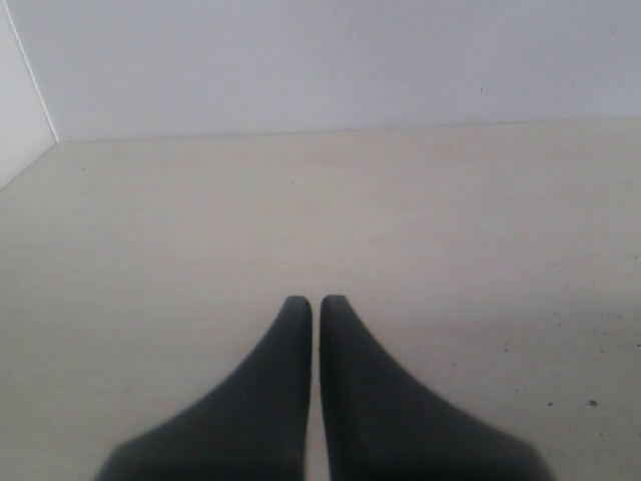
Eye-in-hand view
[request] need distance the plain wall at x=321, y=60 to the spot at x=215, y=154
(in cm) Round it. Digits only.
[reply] 18
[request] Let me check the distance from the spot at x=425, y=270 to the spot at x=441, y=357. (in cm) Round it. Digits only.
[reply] 9
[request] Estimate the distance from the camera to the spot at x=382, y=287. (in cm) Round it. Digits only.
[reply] 40
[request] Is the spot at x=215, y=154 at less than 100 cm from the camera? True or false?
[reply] True
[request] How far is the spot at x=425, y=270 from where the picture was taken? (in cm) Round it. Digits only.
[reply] 42
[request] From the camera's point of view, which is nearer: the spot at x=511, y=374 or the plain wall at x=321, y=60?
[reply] spot at x=511, y=374
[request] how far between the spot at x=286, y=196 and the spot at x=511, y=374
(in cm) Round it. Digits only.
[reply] 29
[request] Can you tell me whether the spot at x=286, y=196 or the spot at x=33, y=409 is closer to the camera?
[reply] spot at x=33, y=409
